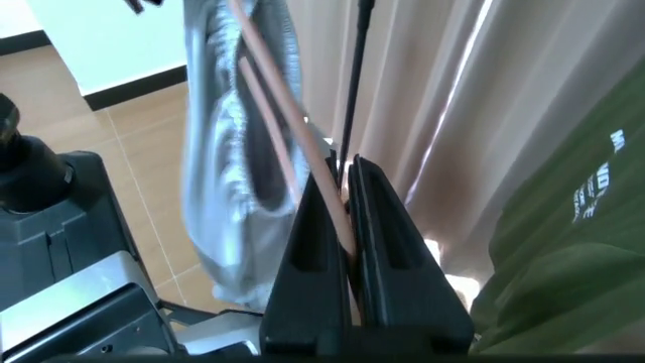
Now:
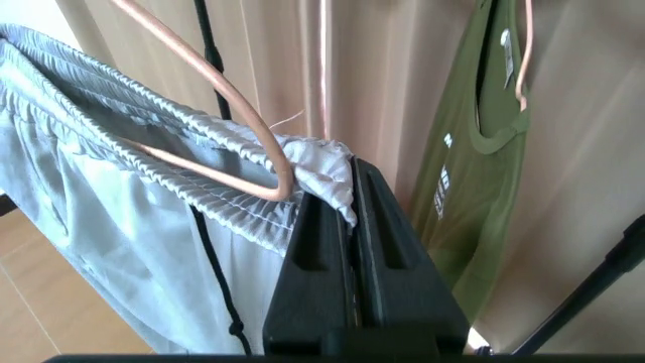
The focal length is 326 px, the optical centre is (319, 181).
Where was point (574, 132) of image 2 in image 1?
out of view
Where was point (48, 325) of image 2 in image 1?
[151, 197]
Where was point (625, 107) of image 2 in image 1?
out of view
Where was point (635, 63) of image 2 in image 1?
out of view
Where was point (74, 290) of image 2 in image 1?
[174, 176]
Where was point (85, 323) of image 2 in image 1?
[178, 206]
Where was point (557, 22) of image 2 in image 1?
out of view
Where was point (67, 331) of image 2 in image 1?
[163, 207]
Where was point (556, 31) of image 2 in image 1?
out of view
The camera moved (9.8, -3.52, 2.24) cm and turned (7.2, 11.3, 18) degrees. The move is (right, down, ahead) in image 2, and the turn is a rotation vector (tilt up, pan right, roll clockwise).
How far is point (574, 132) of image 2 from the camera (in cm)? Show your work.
In image 1: out of view, so can't triangulate
Estimated depth ≈ 48.0 cm
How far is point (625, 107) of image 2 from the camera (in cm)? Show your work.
In image 1: out of view, so can't triangulate
Estimated depth ≈ 43.1 cm
